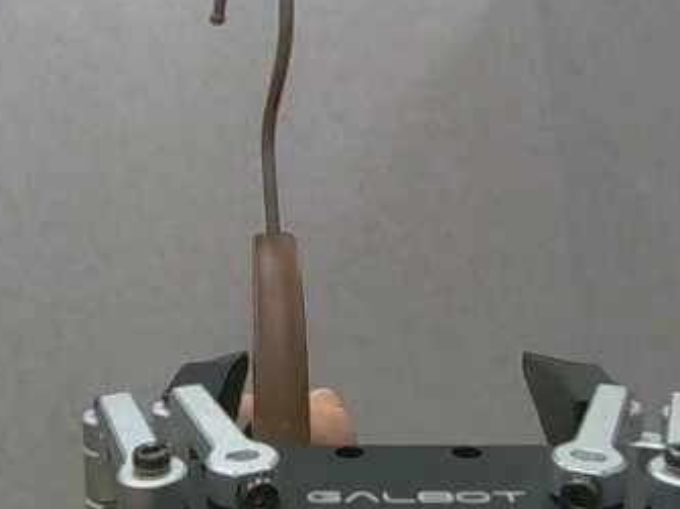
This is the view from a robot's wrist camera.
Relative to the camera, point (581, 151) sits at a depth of 1674 mm.
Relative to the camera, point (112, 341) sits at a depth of 1482 mm.
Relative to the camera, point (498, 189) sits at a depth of 1721 mm.
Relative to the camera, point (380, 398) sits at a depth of 1586 mm.
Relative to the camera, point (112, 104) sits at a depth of 1550 mm.
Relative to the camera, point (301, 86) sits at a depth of 1584 mm.
